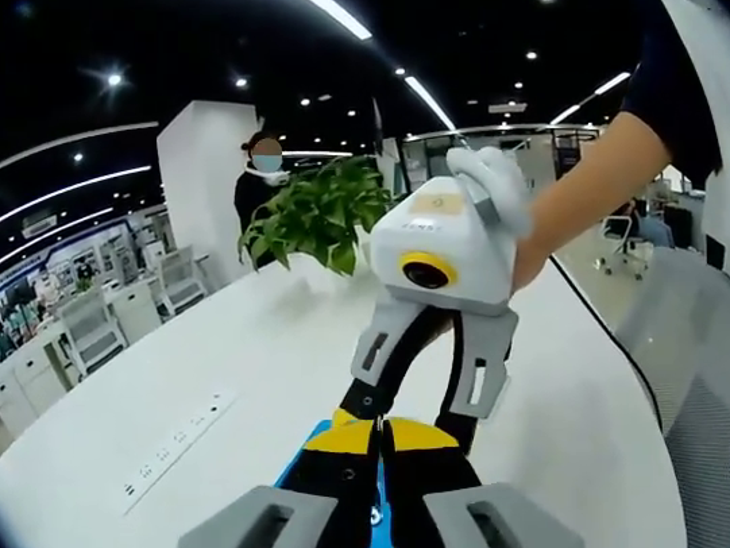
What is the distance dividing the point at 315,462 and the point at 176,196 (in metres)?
3.755

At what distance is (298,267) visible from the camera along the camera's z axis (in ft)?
3.613

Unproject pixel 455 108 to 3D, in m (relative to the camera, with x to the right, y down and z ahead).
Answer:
(1.708, -3.255, 4.687)

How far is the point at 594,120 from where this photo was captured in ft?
12.758

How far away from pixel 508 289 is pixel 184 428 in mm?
446

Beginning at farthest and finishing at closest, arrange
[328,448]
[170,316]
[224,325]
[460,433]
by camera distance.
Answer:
[170,316], [224,325], [460,433], [328,448]

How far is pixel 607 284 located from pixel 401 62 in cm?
362.1

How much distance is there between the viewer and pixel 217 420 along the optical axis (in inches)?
13.08

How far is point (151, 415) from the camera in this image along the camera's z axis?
343 mm

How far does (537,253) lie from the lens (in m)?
0.178

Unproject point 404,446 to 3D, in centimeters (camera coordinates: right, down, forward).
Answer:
(1.2, 5.6, 8.1)

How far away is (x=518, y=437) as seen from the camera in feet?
0.732

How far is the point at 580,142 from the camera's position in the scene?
4.138 meters

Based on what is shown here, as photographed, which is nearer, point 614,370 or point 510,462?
point 510,462

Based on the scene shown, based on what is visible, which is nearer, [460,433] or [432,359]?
[460,433]

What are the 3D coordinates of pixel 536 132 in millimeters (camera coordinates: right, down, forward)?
(3412, -2935, 4503)

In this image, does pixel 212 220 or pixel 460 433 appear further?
pixel 212 220

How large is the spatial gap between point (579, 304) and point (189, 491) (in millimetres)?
675

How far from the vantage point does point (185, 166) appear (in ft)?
8.695

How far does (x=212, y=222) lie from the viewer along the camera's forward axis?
8.833 ft

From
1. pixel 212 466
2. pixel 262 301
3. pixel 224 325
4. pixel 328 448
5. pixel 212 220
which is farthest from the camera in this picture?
pixel 212 220

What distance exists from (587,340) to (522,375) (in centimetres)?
13.7

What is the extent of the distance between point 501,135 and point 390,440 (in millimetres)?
6163
